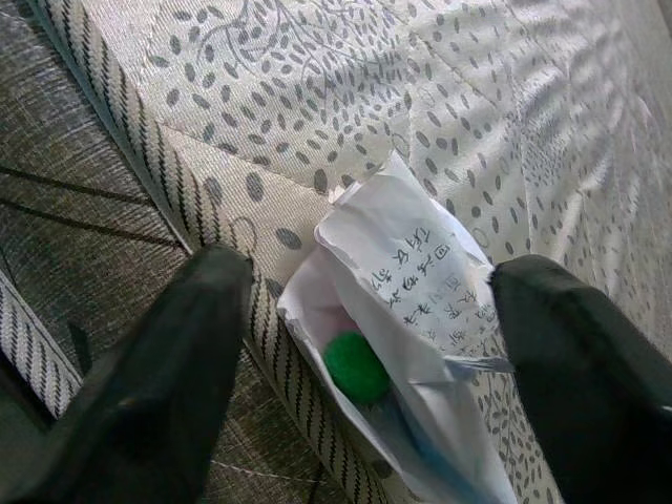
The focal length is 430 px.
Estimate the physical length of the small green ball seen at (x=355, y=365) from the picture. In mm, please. 18 mm
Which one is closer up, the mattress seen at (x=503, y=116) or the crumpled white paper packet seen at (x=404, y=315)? the crumpled white paper packet
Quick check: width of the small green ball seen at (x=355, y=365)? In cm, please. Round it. 1 cm
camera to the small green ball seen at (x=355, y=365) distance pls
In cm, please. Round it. 10 cm
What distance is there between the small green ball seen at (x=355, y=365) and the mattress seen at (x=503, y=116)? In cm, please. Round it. 17 cm
